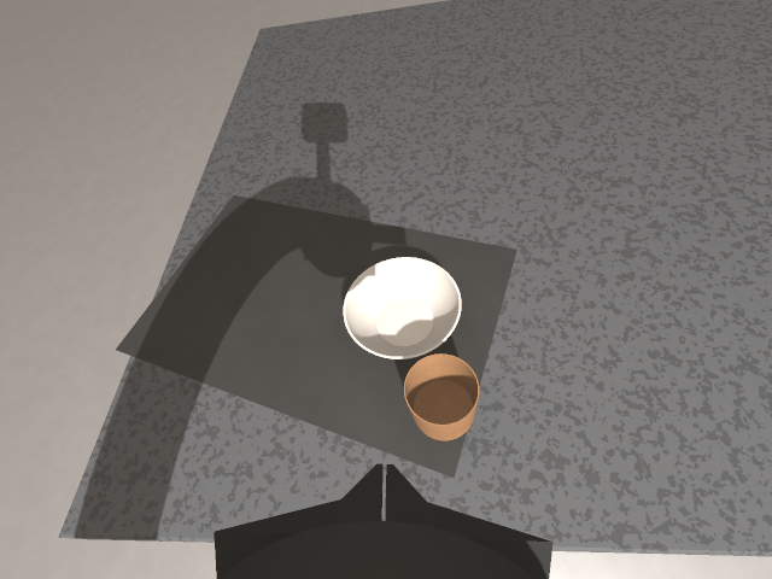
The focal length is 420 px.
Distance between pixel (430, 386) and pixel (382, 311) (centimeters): 9.5
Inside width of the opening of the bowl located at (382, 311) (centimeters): 11.0
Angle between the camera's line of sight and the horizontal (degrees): 55
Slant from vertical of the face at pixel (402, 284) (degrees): 45
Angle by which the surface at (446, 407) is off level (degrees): 0
